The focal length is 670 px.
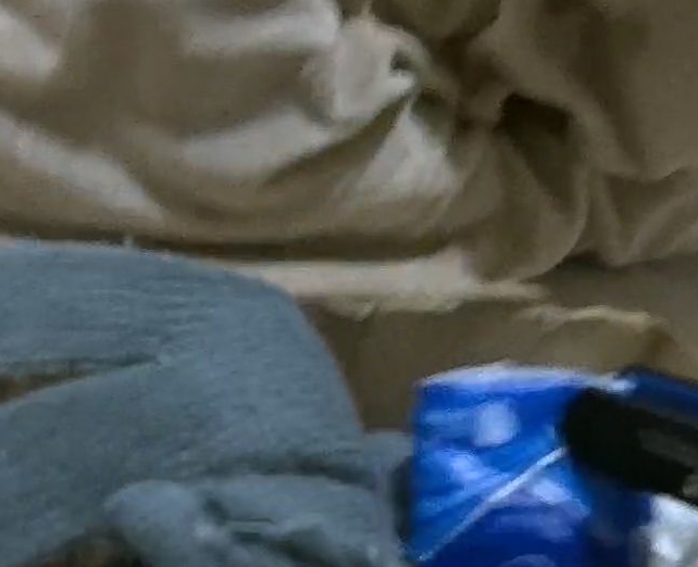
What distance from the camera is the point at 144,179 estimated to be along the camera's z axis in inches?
10.36

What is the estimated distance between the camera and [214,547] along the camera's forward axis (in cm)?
9.1

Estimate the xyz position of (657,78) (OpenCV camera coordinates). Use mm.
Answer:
(158, -110, 307)

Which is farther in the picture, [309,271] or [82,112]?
[309,271]

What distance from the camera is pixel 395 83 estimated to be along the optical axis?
29.9 cm

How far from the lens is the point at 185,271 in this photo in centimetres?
12.8

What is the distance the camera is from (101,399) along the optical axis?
0.344 feet

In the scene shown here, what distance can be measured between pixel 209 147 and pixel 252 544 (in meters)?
0.200

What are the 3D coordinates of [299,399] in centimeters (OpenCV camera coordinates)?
(-0.9, 2.1, 12.3)

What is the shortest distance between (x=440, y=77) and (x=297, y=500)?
278mm

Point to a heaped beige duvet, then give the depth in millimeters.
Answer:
(277, 14), 254 millimeters

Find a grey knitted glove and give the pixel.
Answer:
(103,438)

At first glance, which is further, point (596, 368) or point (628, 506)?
point (596, 368)

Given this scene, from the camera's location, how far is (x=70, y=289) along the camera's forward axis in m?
0.112

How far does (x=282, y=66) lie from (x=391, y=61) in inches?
2.66

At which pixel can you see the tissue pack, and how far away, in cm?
[516,514], 14.6 cm

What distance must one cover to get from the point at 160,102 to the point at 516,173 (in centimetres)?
20.2

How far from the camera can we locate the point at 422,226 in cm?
33.4

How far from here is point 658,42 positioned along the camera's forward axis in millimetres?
284

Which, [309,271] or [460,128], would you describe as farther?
[460,128]
